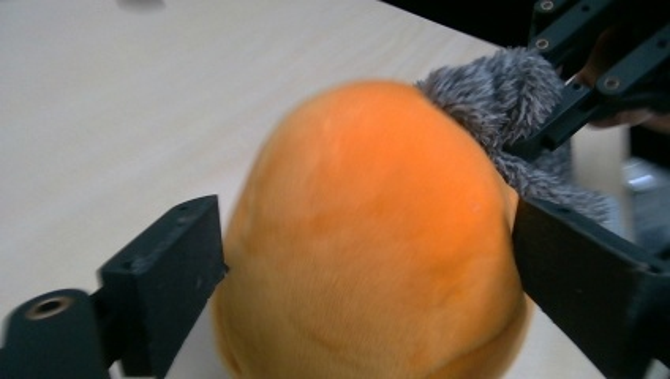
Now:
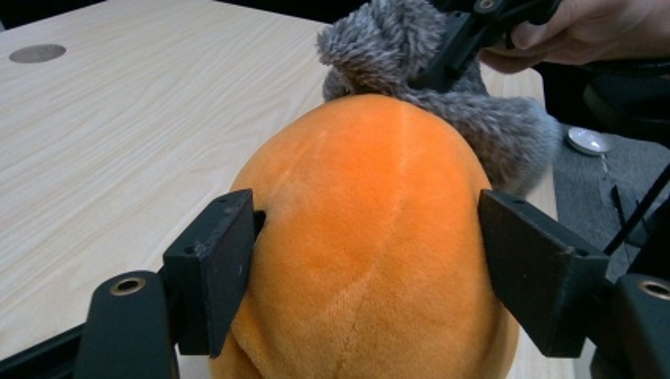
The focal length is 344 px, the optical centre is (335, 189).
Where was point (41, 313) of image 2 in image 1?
hidden
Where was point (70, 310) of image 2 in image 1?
hidden
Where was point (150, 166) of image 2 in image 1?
[242, 123]
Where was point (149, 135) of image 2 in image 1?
[240, 92]
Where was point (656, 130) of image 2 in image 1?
out of view
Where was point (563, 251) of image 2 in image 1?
on the gripper
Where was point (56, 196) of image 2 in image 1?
[158, 135]
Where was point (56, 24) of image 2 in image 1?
out of view
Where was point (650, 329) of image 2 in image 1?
on the gripper
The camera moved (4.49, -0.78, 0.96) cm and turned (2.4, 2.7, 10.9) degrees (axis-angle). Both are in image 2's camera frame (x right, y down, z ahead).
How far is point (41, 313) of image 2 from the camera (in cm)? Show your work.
In image 1: hidden, so can't triangulate
Depth ~ 17.0 cm
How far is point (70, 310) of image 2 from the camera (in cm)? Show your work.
In image 1: hidden, so can't triangulate
Depth ~ 17.2 cm
